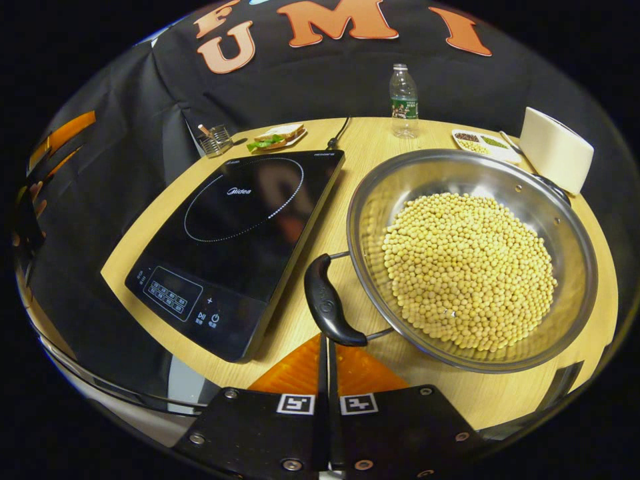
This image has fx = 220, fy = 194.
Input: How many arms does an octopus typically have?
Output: An octopus typically has eight arms.
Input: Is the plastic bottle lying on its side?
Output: No, it is upright.
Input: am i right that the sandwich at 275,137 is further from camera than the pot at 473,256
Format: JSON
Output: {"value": true}
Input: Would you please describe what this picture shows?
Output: A wide-angle view shows a wooden table bearing a black electric cooktop, a metal pan of pale yellow beans, a plastic bottle and some food, with large orange letters on a dark backdrop behind it.
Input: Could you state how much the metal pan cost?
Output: The price of the pan cannot be determined from the photograph.
